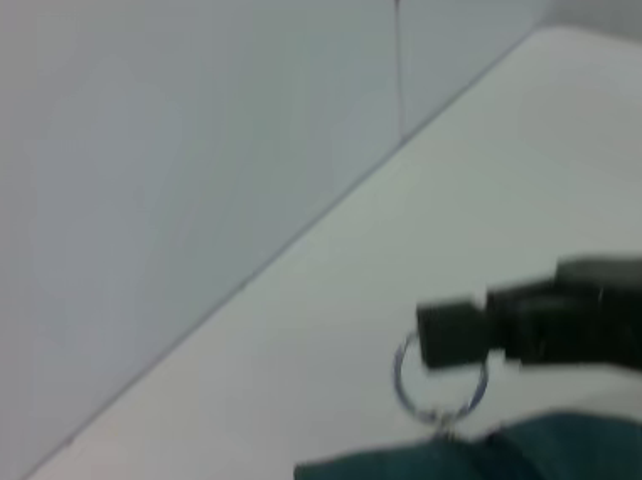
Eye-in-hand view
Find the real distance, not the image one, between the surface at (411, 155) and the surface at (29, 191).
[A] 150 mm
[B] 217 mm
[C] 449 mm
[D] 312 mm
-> [D] 312 mm
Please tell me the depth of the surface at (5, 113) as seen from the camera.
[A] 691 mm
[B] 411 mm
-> [B] 411 mm
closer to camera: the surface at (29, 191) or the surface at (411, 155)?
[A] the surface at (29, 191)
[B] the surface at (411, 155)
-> [A] the surface at (29, 191)
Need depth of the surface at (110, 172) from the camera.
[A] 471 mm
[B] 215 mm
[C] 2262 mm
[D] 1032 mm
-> [A] 471 mm
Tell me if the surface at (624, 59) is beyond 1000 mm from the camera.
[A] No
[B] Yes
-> [A] No
